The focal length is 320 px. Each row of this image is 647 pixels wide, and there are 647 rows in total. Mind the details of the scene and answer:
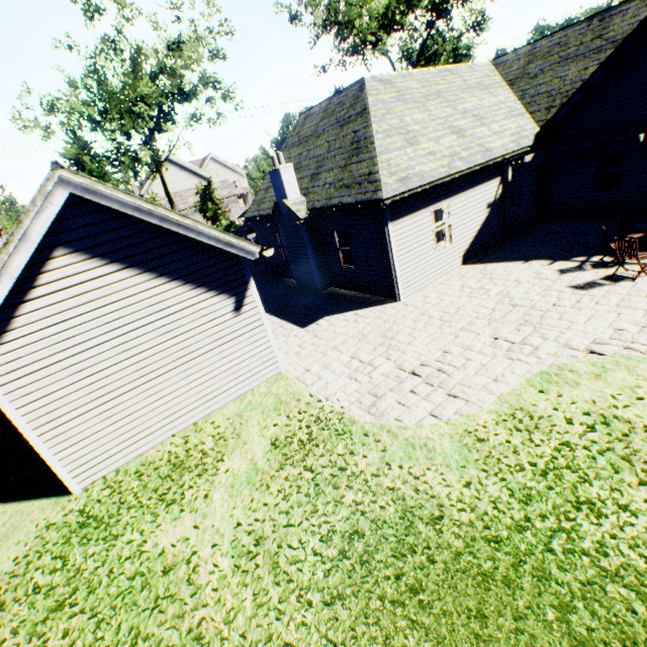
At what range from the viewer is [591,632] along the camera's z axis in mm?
3123

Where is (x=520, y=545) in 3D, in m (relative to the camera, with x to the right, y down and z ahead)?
(2.38, 2.69, 3.92)

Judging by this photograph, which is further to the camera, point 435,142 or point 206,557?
point 435,142

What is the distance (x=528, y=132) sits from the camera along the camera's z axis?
1400cm

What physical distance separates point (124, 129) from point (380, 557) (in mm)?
22650

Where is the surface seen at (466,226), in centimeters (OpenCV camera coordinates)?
(552, -372, 1248)

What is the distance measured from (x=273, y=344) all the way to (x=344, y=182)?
6.67m

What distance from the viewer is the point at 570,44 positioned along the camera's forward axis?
1515 centimetres

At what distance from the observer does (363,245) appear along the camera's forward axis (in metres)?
11.5

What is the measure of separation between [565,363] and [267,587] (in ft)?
21.7

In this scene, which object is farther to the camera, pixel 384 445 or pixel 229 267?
pixel 229 267

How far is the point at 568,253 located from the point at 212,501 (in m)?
13.1

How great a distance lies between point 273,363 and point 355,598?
568 centimetres

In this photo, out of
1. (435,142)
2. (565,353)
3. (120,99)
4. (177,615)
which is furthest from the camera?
(120,99)

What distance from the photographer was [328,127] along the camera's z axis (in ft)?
48.9

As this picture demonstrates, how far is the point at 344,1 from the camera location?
26.6 m

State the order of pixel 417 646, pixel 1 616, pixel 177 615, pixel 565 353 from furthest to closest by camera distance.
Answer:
1. pixel 565 353
2. pixel 1 616
3. pixel 177 615
4. pixel 417 646

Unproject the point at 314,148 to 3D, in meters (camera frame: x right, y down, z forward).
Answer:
(-0.40, -8.13, 15.00)

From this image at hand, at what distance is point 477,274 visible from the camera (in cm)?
1160

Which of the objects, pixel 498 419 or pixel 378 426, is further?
pixel 378 426

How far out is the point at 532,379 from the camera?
634cm

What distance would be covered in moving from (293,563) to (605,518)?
13.1 feet

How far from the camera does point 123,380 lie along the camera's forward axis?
6809 mm
